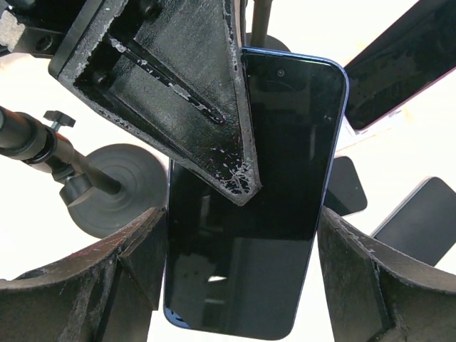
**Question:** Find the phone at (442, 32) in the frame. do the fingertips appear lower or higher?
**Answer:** lower

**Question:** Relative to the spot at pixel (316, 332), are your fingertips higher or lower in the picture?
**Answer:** higher

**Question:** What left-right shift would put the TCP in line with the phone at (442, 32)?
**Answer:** 172 millimetres to the right

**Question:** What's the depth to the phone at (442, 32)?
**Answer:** 266 millimetres

